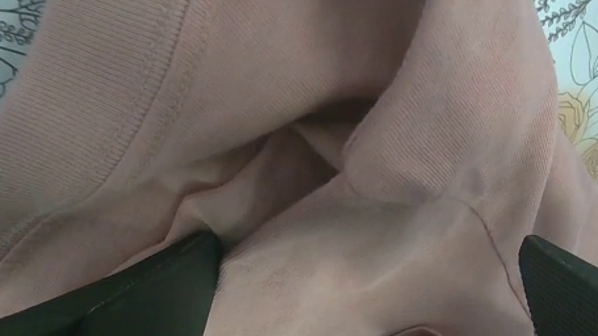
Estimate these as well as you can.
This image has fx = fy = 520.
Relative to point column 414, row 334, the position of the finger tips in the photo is higher.
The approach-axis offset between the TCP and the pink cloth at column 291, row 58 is 2 cm.
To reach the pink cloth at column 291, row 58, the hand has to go left.
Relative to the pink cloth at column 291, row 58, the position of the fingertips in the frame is lower.
